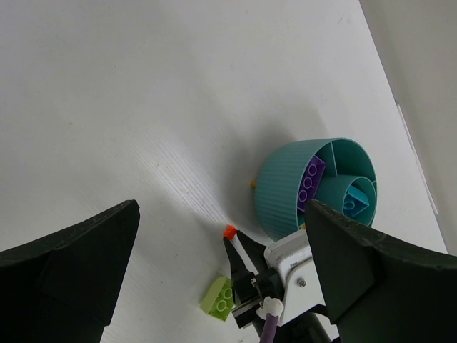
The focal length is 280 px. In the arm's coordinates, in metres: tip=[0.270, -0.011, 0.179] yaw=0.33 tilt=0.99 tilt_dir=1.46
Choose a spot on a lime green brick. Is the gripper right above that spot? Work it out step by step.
Lime green brick: at (216, 304)
Going straight down, the gripper lands at: (136, 186)
Error right in the image ≈ 0.086 m
Error up in the image ≈ -0.143 m
Image right, in the arm's axes = (cos(yaw), sin(yaw)) = (cos(0.33), sin(0.33)) = (0.946, 0.324)
Image up, in the arm's axes = (-sin(yaw), cos(yaw)) = (-0.324, 0.946)
Move = error right * image right + error up * image up = 0.086 * (0.946, 0.324) + (-0.143) * (-0.324, 0.946) = (0.128, -0.107) m
Target = tip + move = (0.270, -0.011) + (0.128, -0.107) = (0.398, -0.118) m
Length of the move = sqrt(0.128^2 + (-0.107)^2) = 0.167 m
Lined up (within 0.02 m)? 0.167 >= 0.02, so no
